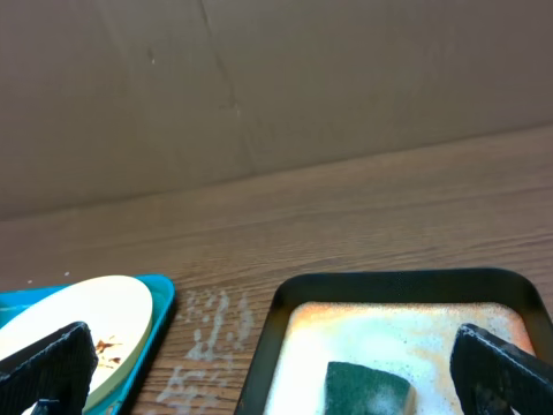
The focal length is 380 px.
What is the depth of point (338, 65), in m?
0.54
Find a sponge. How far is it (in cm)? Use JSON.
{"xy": [369, 390], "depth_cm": 22.6}
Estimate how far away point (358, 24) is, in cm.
50.7
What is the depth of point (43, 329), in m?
0.39
